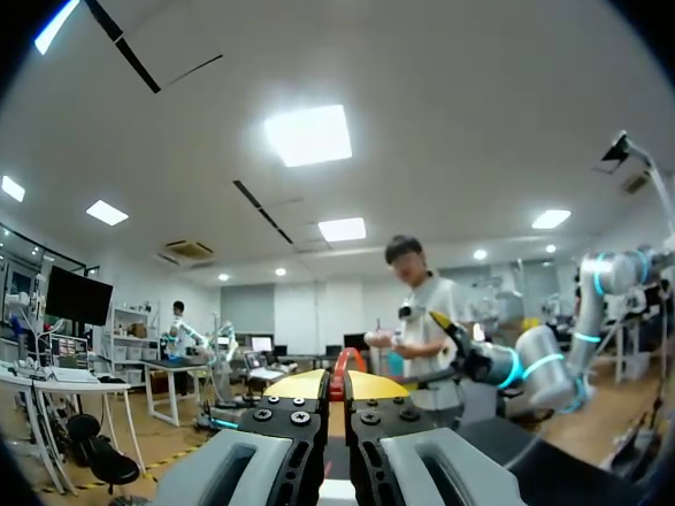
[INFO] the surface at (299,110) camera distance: 1.6 metres
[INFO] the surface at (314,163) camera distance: 2.2 metres
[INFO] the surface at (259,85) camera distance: 1.3 metres
